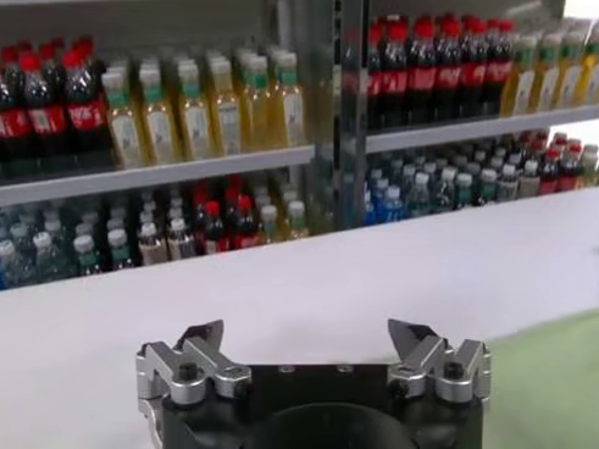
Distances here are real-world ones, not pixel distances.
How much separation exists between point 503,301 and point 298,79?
0.701 m

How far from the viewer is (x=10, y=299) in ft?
1.140

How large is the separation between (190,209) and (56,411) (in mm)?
811

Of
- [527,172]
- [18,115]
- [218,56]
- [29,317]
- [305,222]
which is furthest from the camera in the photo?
[527,172]

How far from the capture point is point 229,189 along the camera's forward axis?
1.011 metres

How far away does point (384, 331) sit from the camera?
1.011 ft

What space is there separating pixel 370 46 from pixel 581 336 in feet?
2.537

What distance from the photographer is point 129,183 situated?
0.845m

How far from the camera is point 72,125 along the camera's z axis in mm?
796

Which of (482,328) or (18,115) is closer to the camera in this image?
(482,328)

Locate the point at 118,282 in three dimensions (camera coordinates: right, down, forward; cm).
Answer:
(-16.9, 5.4, 36.8)

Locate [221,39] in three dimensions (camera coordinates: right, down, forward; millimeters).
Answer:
(-217, -512, 1114)

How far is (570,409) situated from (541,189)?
1111 mm

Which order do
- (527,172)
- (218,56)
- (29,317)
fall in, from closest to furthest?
1. (29,317)
2. (218,56)
3. (527,172)

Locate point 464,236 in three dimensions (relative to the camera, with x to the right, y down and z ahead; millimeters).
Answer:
(171, 12, 426)

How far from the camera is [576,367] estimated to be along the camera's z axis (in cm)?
27.3

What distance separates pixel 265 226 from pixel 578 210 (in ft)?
2.191

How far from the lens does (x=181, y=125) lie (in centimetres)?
87.0

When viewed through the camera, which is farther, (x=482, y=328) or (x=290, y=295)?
(x=290, y=295)

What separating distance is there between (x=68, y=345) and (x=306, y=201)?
76.5 centimetres

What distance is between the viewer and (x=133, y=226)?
101.3 centimetres

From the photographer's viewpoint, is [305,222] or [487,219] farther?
[305,222]

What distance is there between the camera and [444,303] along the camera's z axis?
0.335 metres
